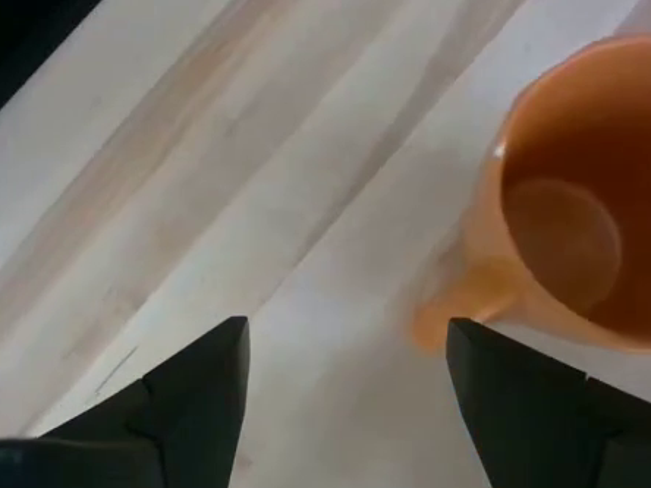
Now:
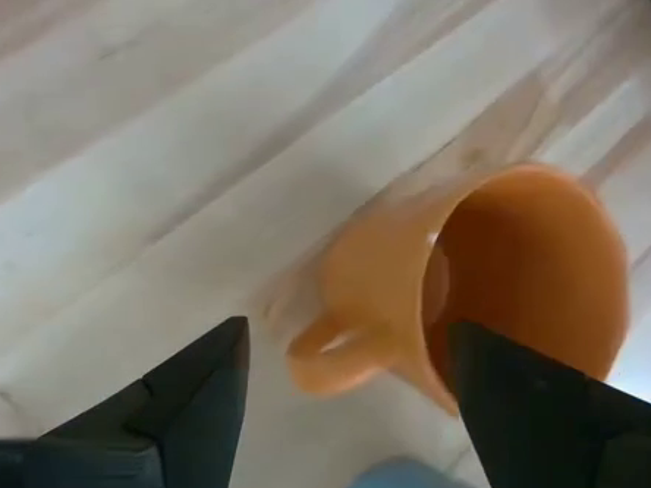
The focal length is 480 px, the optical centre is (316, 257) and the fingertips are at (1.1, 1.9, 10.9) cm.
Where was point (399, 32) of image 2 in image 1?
[484, 6]
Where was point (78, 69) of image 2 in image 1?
[214, 146]
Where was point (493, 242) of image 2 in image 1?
[633, 160]
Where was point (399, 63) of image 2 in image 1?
[492, 32]
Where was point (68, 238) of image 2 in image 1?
[230, 276]
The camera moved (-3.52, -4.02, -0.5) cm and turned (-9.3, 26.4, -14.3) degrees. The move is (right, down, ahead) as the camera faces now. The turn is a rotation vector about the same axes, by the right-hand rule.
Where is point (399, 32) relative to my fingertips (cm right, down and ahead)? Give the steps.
Match in image 1: (484, 6)
Lens distortion: small
Without the rotation = (484, 6) rotated by (9.3, -26.4, 14.3) degrees = (330, -53)
Disparity in y = -53 - 32 = -85 px
Pixels from centre = -53 - 257 = -310 px
Depth = (focal length * move down - pixels from centre * move ahead) / disparity = (480 * (-4.02) - (-310) * (-0.5)) / (-85) = (-1929.6 - 155) / (-85) = -2084.6 / (-85) = 24.5 cm
Right of the camera = (x - centre x) * depth / focal length = (399 - 316) * 24.5 / 480 = 4.2 cm
Down from the camera = (y - centre y) * depth / focal length = (32 - 257) * 24.5 / 480 = -11.5 cm
From the fingertips = (right, down, depth) - fingertips = (4.2, -11.5, 24.5) - (1.1, 1.9, 10.9) = (3.1, -13.4, 13.6) cm
Between the fingers? no
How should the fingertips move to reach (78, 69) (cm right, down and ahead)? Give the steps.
Match in image 1: (214, 146)
Lens distortion: small
Without the rotation = (214, 146) rotated by (9.3, -26.4, 14.3) degrees = (-23, -41)
Disparity in y = -41 - 69 = -110 px
Pixels from centre = -41 - 257 = -298 px
Depth = (focal length * move down - pixels from centre * move ahead) / disparity = (480 * (-4.02) - (-298) * (-0.5)) / (-110) = (-1929.6 - 149) / (-110) = -2078.6 / (-110) = 18.9 cm
Right of the camera: about -9.5 cm
Down from the camera: about -7.5 cm
From the fingertips = (right, down, depth) - fingertips = (-9.5, -7.5, 18.9) - (1.1, 1.9, 10.9) = (-10.6, -9.4, 8.0) cm
Between the fingers? no
